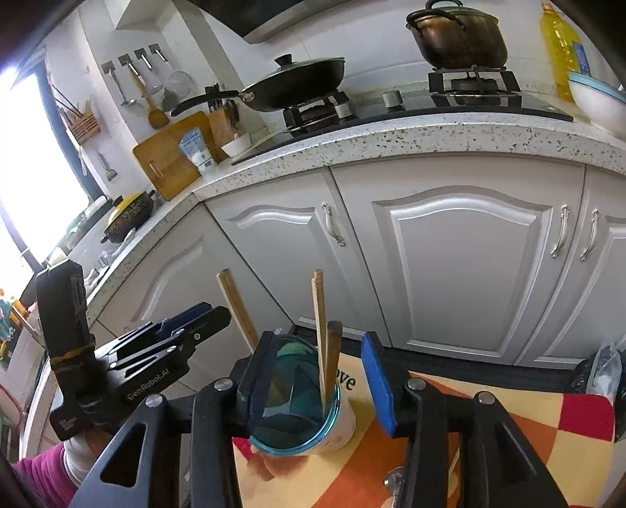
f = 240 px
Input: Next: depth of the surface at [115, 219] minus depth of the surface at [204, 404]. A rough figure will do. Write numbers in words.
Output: Five hundred eighty-two millimetres.
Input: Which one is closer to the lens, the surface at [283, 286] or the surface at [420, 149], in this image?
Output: The surface at [420, 149].
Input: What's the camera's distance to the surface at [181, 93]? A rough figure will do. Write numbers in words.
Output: Seven hundred six millimetres.
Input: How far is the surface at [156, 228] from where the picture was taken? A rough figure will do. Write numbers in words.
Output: Five hundred twenty-four millimetres.
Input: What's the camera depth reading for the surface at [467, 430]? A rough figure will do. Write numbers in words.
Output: Fifty-nine millimetres.
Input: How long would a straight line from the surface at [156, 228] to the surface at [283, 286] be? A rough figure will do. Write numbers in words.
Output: Four hundred fifty-six millimetres.
